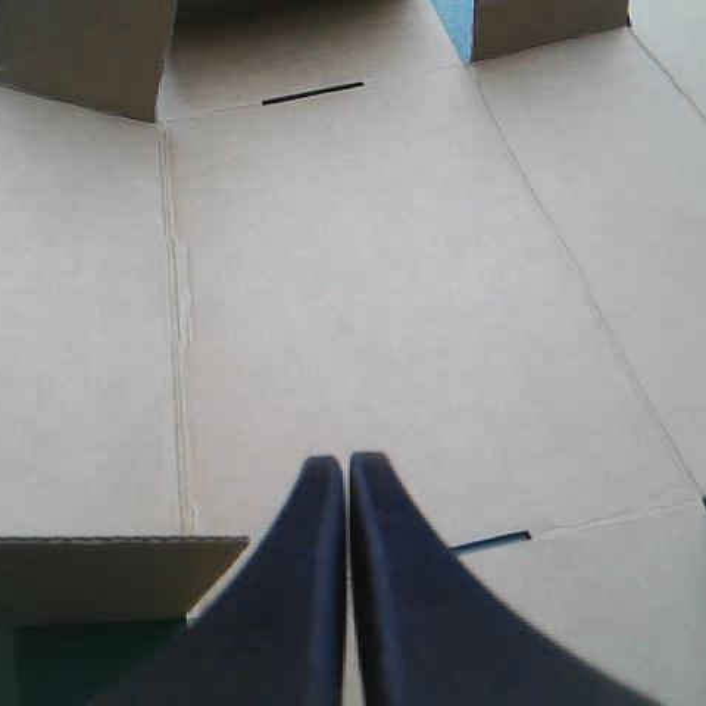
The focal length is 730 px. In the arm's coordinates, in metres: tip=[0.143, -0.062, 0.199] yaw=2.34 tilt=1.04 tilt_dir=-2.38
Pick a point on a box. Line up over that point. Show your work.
Box: pixel (358, 294)
Going straight down, the gripper lands at: (345, 691)
Offset right in the picture ≈ 0.010 m
Offset up in the picture ≈ 0.154 m
Picture right, in the arm's axes = (cos(yaw), sin(yaw)) = (cos(2.34), sin(2.34)) = (-0.696, 0.718)
Picture up, in the arm's axes = (-sin(yaw), cos(yaw)) = (-0.718, -0.696)
Move = offset right * picture right + offset up * picture up = 0.010 * (-0.696, 0.718) + 0.154 * (-0.718, -0.696) = (-0.118, -0.100) m
Target = tip + move = (0.143, -0.062) + (-0.118, -0.100) = (0.025, -0.162) m
Length of the move = sqrt((-0.118)^2 + (-0.100)^2) = 0.155 m
Already lined up (within 0.02 m)? 0.155 >= 0.02, so no
